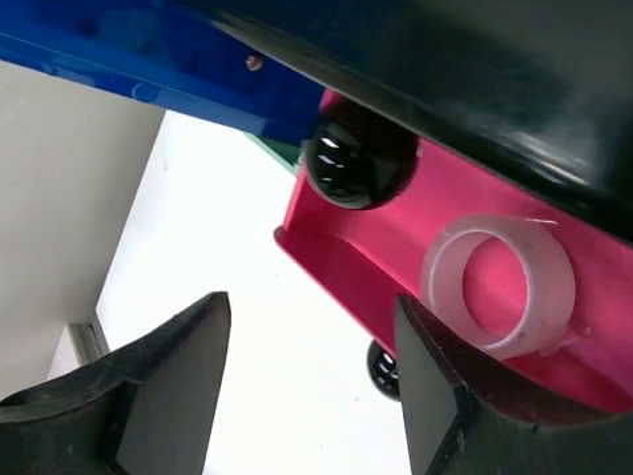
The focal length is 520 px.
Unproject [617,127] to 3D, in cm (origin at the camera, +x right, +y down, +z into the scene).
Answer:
(3.7, -1.4, 6.3)

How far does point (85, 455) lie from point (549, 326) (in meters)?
0.145

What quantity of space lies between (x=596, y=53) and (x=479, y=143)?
0.75 inches

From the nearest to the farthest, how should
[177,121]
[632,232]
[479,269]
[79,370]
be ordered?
[632,232] → [79,370] → [479,269] → [177,121]

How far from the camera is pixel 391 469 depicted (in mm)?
304

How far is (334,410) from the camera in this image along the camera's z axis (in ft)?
1.130

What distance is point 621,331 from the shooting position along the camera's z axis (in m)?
0.159

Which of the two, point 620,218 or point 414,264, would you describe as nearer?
point 620,218

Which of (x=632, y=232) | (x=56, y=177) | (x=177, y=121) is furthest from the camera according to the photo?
(x=56, y=177)

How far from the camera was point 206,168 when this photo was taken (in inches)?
20.12

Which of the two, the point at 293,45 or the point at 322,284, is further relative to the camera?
the point at 322,284

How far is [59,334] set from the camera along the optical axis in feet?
2.491

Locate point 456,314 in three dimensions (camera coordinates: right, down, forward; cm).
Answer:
(5.2, 2.9, 19.4)

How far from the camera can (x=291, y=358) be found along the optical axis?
0.383 m

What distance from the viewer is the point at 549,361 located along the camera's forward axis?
17.2 centimetres

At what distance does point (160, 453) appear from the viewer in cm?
9.2

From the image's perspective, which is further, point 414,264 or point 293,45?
point 414,264

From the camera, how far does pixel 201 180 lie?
517 millimetres

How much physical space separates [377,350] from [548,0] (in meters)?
0.149

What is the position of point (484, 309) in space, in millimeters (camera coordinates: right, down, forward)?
(62, 27, 191)

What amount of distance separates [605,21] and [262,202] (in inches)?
14.91

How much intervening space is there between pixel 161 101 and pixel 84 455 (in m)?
0.204
